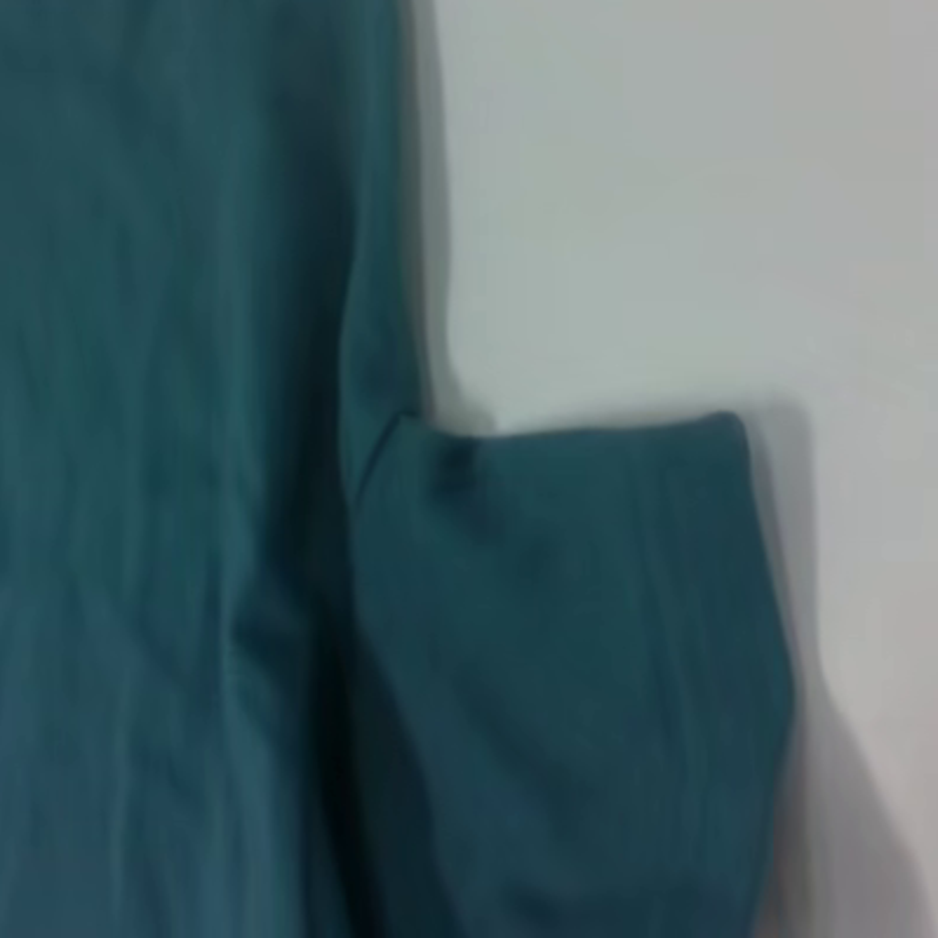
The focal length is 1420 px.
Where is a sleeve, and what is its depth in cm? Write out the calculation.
Position in the image: (574, 680)
Endpoints: (353, 677), (788, 677)
Apparent span = 788 - 353 = 435 px
Real span: about 8.8 cm
Distance = focal length * real span / apparent span = 1420 * 8.8 / 435 = 28.7 cm
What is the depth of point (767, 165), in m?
0.283
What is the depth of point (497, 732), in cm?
27.3
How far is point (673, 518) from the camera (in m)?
0.267
